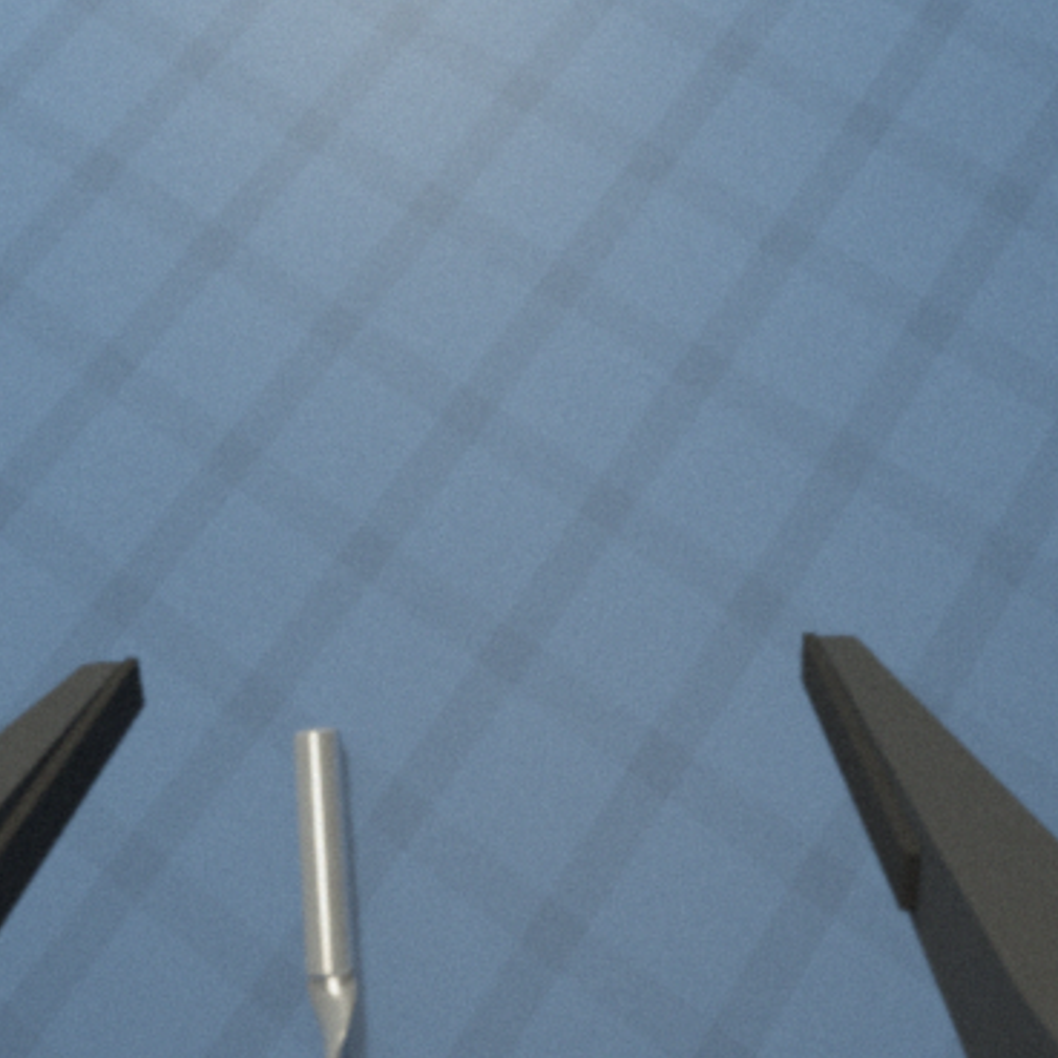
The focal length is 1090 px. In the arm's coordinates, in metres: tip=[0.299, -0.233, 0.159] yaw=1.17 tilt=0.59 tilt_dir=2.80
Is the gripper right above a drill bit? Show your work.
Drill bit: at (326, 886)
Spot straight below the gripper: (534, 700)
Error right in the image ≈ -0.036 m
Error up in the image ≈ -0.030 m
Image right, in the arm's axes = (cos(yaw), sin(yaw)) = (cos(1.17), sin(1.17)) = (0.390, 0.921)
Image up, in the arm's axes = (-sin(yaw), cos(yaw)) = (-0.921, 0.390)
Move = error right × image right + error up × image up = -0.036 × (0.390, 0.921) + (-0.030) × (-0.921, 0.390) = (0.014, -0.045) m
New position = tip + move = (0.299, -0.233) + (0.014, -0.045) = (0.313, -0.278) m
Distance to move = √(0.014² + (-0.045)²) = 0.047 m
Lined up (within 0.02 m)? 0.047 ≥ 0.02, so no
